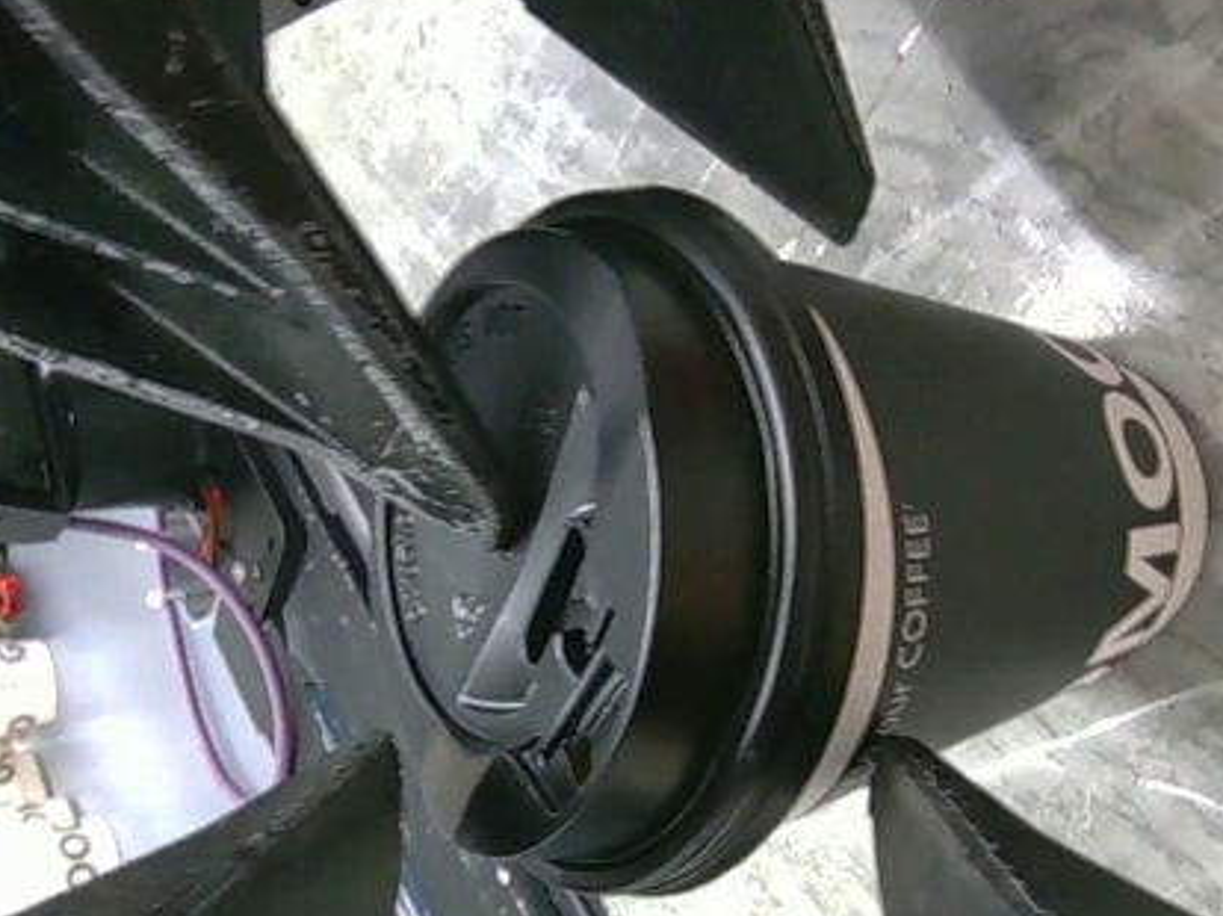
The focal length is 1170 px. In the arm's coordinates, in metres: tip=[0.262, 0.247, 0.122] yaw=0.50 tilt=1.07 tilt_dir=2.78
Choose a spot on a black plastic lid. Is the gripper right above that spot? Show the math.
Black plastic lid: pixel (542, 592)
Where the gripper would land: (639, 758)
Gap right in the picture ≈ -0.003 m
Gap up in the picture ≈ 0.022 m
Picture right, in the arm's axes = (cos(yaw), sin(yaw)) = (cos(0.50), sin(0.50)) = (0.878, 0.479)
Picture up, in the arm's axes = (-sin(yaw), cos(yaw)) = (-0.479, 0.878)
Move = gap right · picture right + gap up · picture up = -0.003 · (0.878, 0.479) + 0.022 · (-0.479, 0.878) = (-0.013, 0.018) m
New position = tip + move = (0.262, 0.247) + (-0.013, 0.018) = (0.249, 0.265) m
Distance to move = √((-0.013)² + 0.018²) = 0.022 m
Lined up (within 0.02 m)? 0.022 ≥ 0.02, so no
